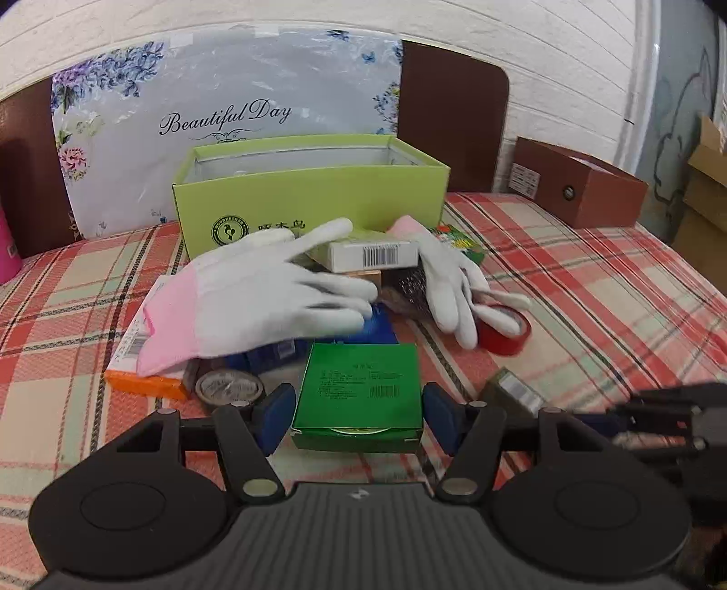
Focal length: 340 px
1. So in this shot, is the lime-green cardboard box located at (236, 189) right or left of the plaid cloth located at (624, 318)?
left
2. Would you say the lime-green cardboard box located at (236, 189) is closer to the viewer than the printed label located at (523, 179), or farther from the viewer?
closer
3. Getting the printed label located at (523, 179) to the lime-green cardboard box located at (236, 189) means moving it which way on screen, right or left?
left
4. Based on the image, is the green box located at (354, 385) less than 3 centimeters across? Answer yes or no.
no
5. Taking the green box located at (354, 385) as the fixed target, in which direction, right or left, must the lime-green cardboard box located at (236, 189) travel within the frame?
right
6. Looking at the green box located at (354, 385), would the lime-green cardboard box located at (236, 189) have to come closer to the camera or go farther from it to end up there?
closer
